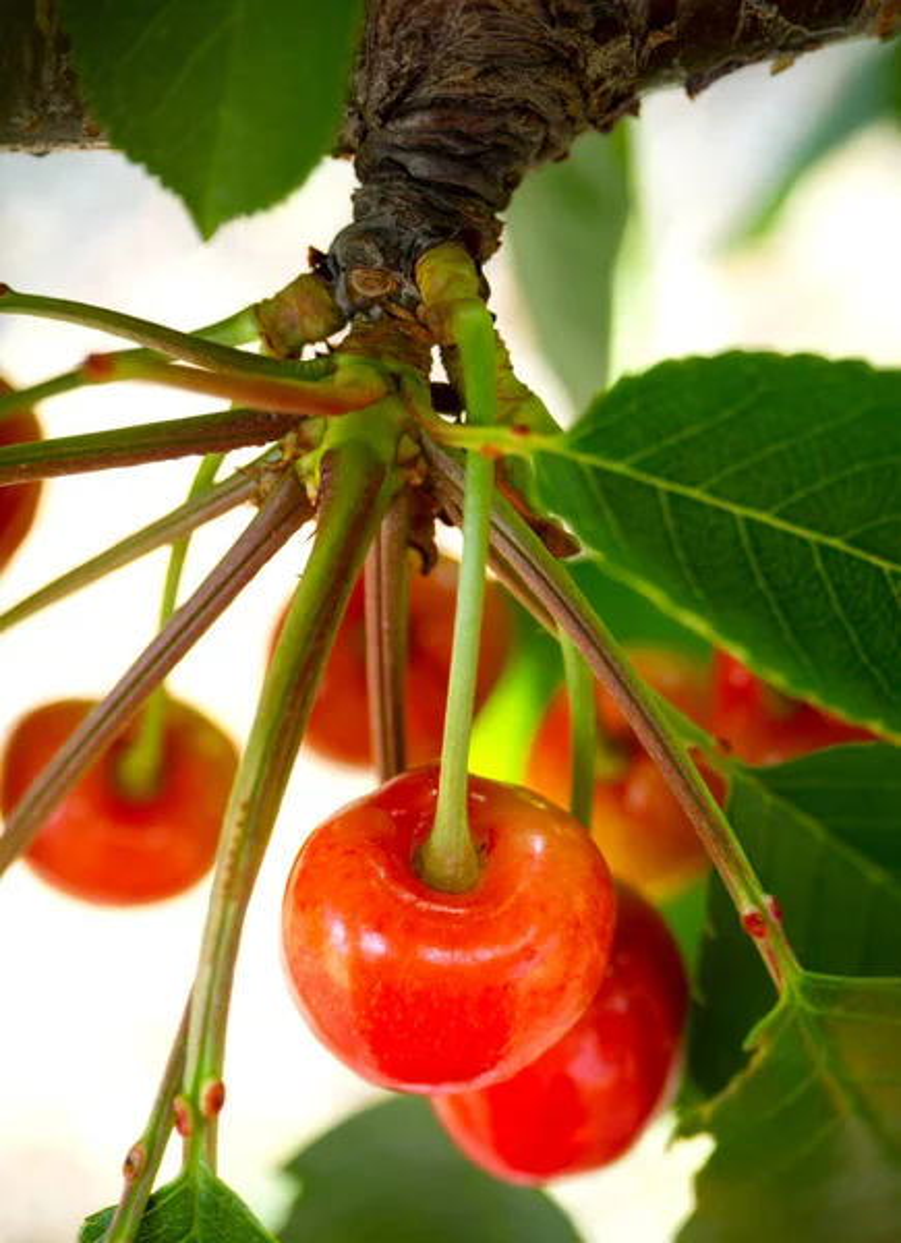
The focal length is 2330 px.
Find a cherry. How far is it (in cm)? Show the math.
Location: (444, 947)
Edge pixels: (291, 972), (614, 898)
Span in pixels = sqrt((614 - 291)**2 + (972 - 898)**2) = 331 px
Actual span ~ 2.2 cm
Depth = focal length * actual span / span in pixels = 2330 * 2.2 / 331 = 15.5 cm
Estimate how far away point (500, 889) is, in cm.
15.6
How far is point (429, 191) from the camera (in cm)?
17.5
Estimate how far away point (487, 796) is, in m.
0.16
